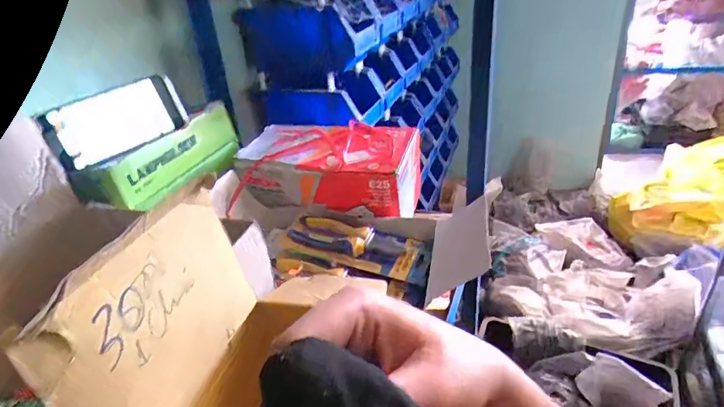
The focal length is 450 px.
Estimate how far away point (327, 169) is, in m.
0.65
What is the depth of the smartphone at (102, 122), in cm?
58.4
